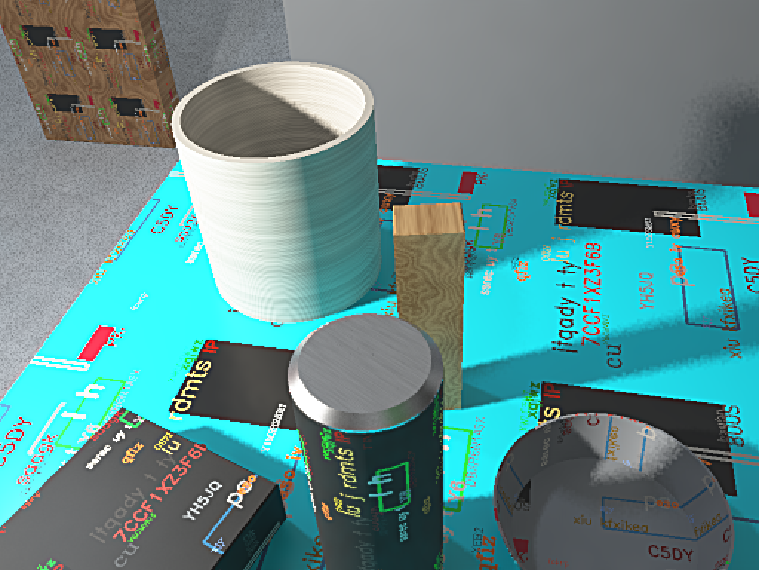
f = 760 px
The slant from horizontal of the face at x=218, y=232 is 89°.
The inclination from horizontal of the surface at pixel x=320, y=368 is 0°.
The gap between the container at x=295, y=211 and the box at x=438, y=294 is 67 mm.
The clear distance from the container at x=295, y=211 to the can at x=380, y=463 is 134 mm.
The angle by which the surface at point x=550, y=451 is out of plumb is 22°.
